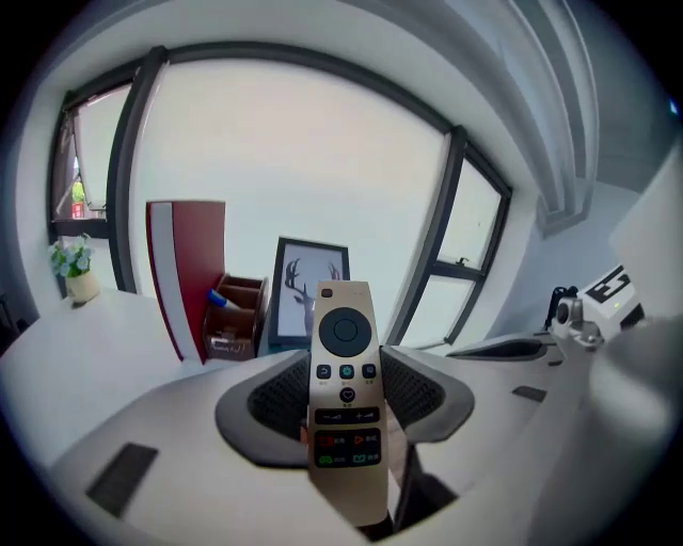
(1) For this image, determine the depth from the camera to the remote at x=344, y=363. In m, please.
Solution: 0.088
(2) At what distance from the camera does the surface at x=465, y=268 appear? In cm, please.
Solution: 113.2
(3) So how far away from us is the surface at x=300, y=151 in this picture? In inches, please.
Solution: 22.7
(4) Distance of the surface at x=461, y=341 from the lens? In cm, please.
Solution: 138.9
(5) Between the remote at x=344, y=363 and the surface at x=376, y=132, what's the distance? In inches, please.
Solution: 36.1
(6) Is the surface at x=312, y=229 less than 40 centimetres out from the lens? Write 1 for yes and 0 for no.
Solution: 0
